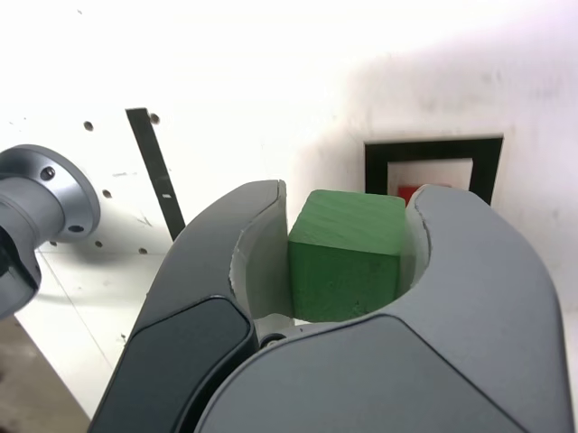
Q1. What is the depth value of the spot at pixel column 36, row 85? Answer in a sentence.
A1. From the lens, the spot at pixel column 36, row 85 is about 29.0 centimeters away.

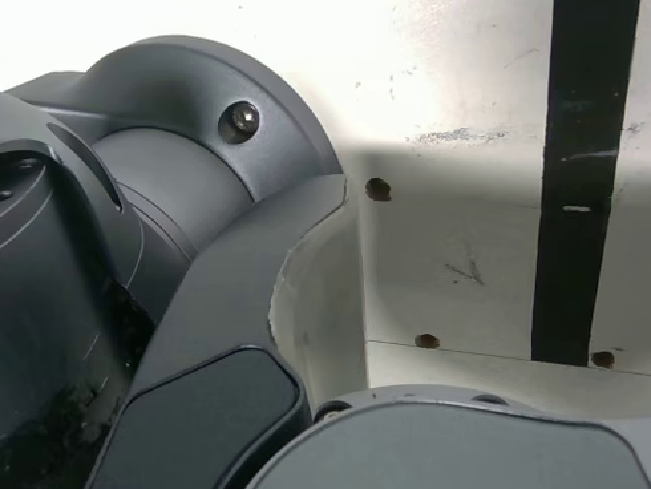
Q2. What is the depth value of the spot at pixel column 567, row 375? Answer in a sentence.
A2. From the lens, the spot at pixel column 567, row 375 is about 19.4 centimeters away.

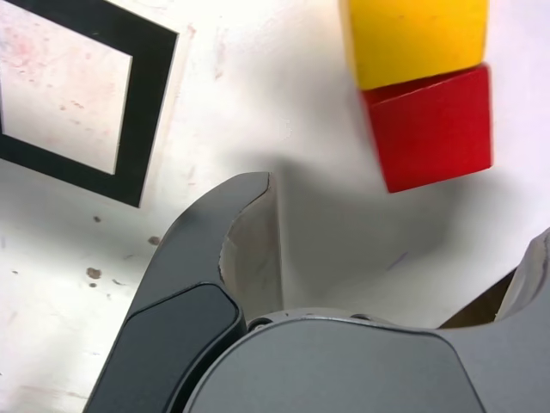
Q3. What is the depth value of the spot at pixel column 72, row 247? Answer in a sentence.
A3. From the lens, the spot at pixel column 72, row 247 is about 23.2 centimeters away.

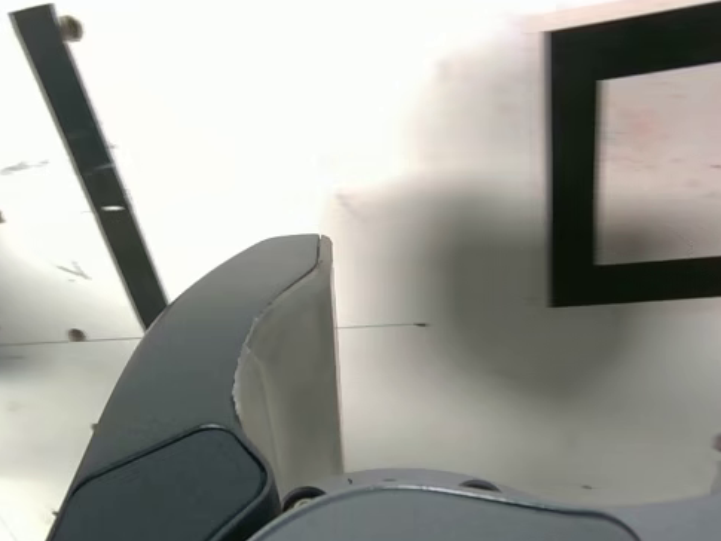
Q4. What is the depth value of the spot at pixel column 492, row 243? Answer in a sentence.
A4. From the lens, the spot at pixel column 492, row 243 is about 23.3 centimeters away.

